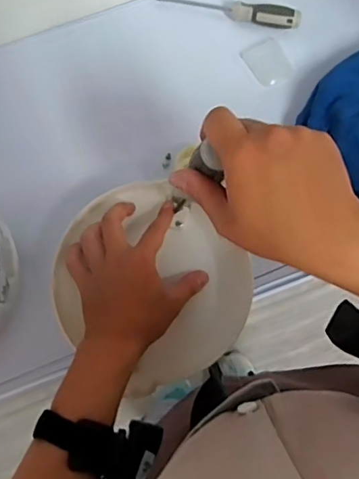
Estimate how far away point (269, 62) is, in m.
0.660
